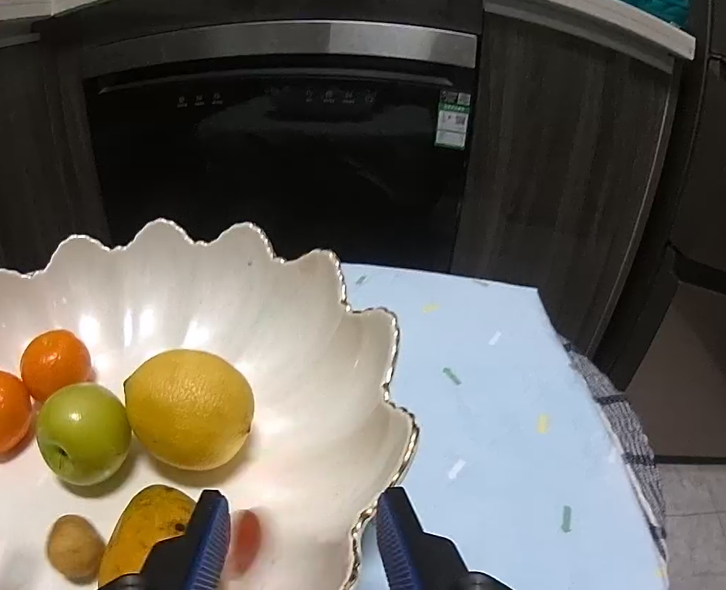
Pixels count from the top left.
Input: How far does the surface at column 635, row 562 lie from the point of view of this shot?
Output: 16.1 centimeters.
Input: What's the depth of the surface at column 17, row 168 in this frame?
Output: 48.8 centimeters.
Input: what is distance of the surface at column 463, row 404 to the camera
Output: 25.2 centimeters.
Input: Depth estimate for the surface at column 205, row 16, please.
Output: 52.0 centimeters.
